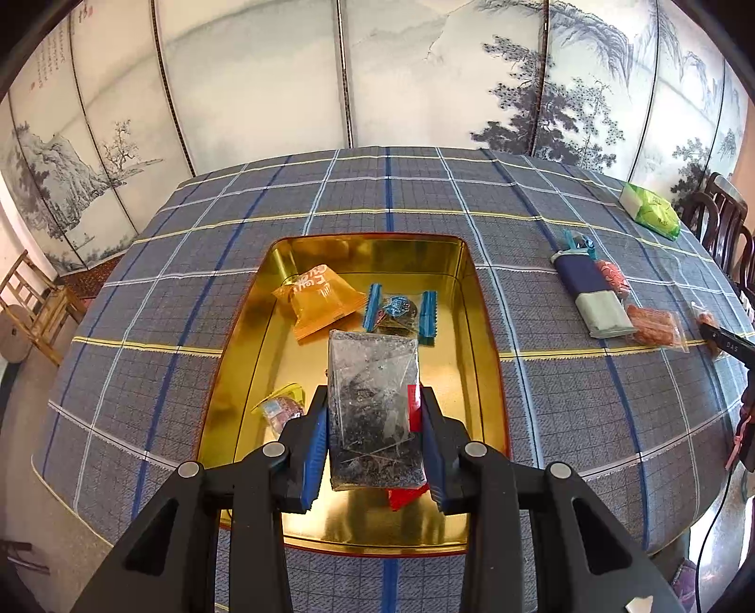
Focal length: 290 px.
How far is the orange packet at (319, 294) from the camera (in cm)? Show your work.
Actual size ≈ 4.7 cm
Edge pixels: (307, 271), (333, 321)
Size in pixels = √((333 − 307)² + (321 − 271)²) = 56 px
Depth = focal length × actual size / size in pixels = 290 × 4.7 / 56 = 24.3 cm
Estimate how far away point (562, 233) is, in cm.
33.1
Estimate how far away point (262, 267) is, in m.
0.230
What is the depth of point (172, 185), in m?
0.721
